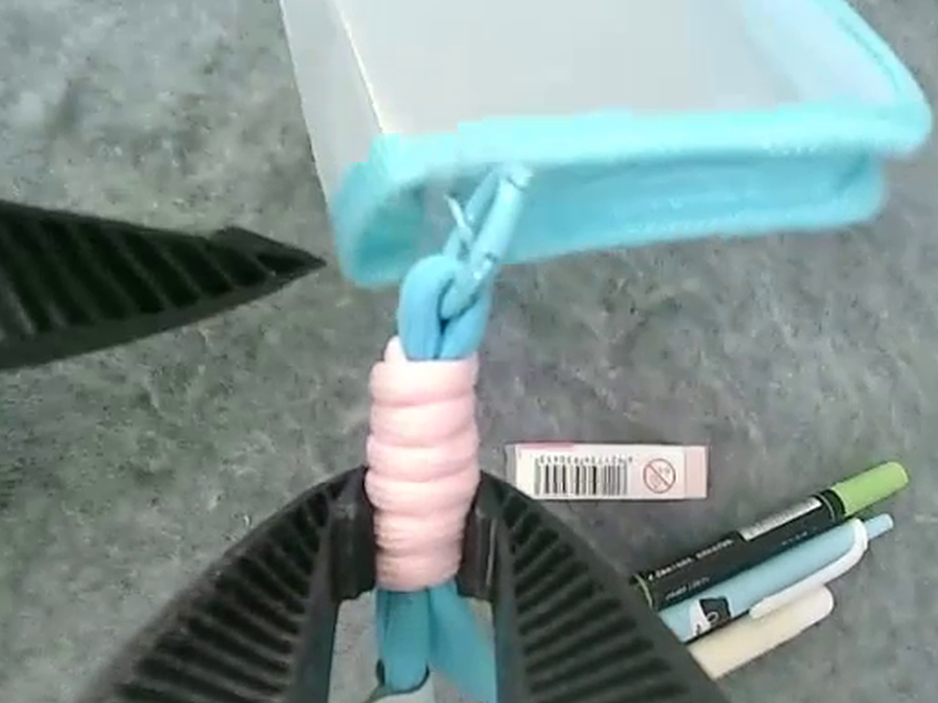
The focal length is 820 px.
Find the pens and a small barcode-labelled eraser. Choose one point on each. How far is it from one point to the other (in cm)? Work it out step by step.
Pens: pixel (767, 550), depth ≈ 25.3 cm
Small barcode-labelled eraser: pixel (607, 472), depth ≈ 24.3 cm
Difference across the image ≈ 5.7 cm
Depth difference = 25.3 − 24.3 = 1.0 cm
Distance = √(difference across the image² + depth difference²) = √(5.7² + 1.0²) = 5.8 cm
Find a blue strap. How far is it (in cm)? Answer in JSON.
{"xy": [430, 303], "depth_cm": 11.8}
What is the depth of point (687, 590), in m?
0.25
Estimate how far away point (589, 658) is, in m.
0.09
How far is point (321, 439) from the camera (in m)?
0.24
